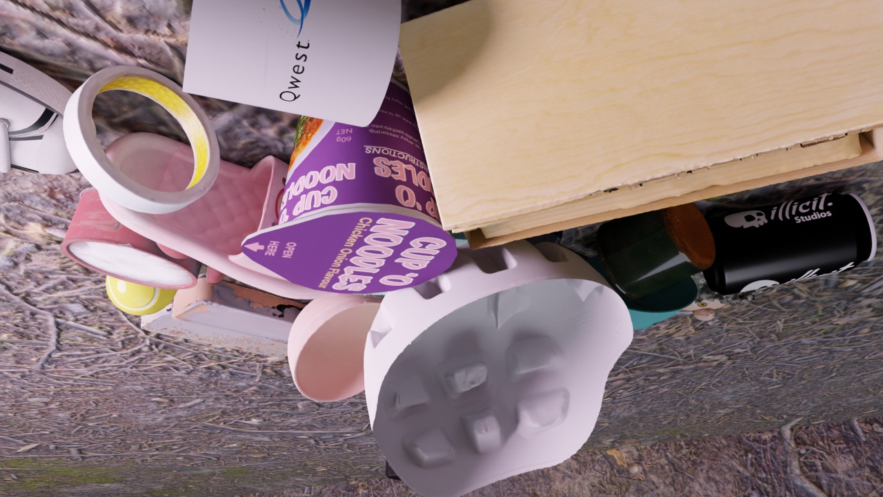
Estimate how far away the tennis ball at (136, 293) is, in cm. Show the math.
Edges: (105, 285), (173, 299)
Actual size parallel to the image plane ≈ 6.8 cm
Size in the image = √((173 − 105)² + (299 − 285)²) = 69 px
Focal length ≈ 630 px
Distance = focal length × actual size / size in the image = 630 × 6.8 / 69 = 62.1 cm
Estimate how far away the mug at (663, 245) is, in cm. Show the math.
Edges: (602, 267), (711, 230)
Actual size parallel to the image plane ≈ 11.4 cm
Size in the image = √((711 − 602)² + (267 − 230)²) = 115 px
Distance = focal length × actual size / size in the image = 630 × 11.4 / 115 = 62.5 cm
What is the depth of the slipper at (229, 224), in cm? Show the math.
Edges: (106, 150), (330, 293)
Actual size parallel to the image plane ≈ 20.6 cm
Size in the image = √((330 − 106)² + (293 − 150)²) = 266 px
Distance = focal length × actual size / size in the image = 630 × 20.6 / 266 = 48.8 cm
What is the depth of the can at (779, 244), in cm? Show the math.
Edges: (703, 272), (875, 235)
Actual size parallel to the image plane ≈ 17.7 cm
Size in the image = √((875 − 703)² + (272 − 235)²) = 176 px
Distance = focal length × actual size / size in the image = 630 × 17.7 / 176 = 63.4 cm
